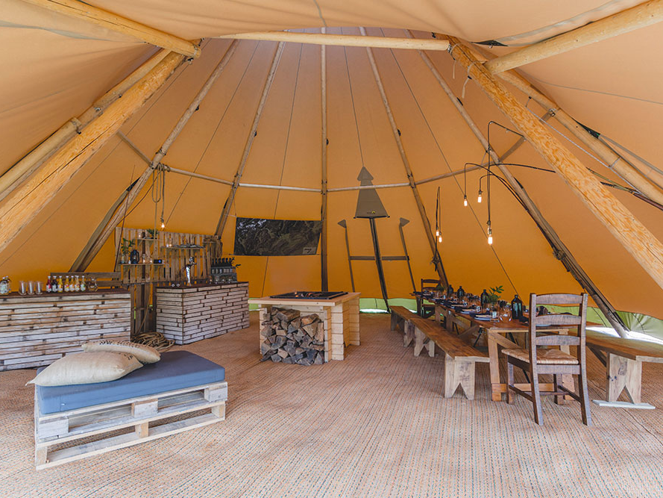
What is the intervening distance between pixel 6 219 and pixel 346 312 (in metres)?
4.58

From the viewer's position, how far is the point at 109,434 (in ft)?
9.55

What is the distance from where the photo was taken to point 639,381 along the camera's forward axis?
142 inches

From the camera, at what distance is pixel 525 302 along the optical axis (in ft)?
25.3

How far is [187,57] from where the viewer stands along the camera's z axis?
403 cm

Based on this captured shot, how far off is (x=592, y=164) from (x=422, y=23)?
9.49 feet

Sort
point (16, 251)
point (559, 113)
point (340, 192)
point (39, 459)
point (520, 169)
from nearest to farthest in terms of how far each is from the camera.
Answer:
point (39, 459), point (559, 113), point (16, 251), point (520, 169), point (340, 192)

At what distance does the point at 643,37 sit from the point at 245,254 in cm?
752

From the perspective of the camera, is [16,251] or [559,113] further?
[16,251]

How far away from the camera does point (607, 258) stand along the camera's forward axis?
591cm

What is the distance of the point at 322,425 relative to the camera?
314 cm

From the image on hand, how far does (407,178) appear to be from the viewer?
7.92 m

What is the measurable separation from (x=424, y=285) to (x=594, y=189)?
612 cm

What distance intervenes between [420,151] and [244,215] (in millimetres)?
4025

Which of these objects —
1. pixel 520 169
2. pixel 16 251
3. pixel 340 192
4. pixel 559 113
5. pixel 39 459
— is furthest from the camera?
pixel 340 192

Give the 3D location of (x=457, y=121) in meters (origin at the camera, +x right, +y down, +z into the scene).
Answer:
(2.04, -2.08, 6.22)

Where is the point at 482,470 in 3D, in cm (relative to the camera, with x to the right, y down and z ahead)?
(97, 143, 248)

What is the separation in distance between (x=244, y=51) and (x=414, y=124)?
10.3 feet

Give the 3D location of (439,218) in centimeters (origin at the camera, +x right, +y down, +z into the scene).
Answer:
(220, -63, 780)

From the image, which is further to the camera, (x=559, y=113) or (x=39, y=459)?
(x=559, y=113)

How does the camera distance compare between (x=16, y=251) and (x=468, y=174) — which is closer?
(x=16, y=251)

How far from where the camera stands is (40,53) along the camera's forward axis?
265cm

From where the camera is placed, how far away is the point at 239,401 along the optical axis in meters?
3.63
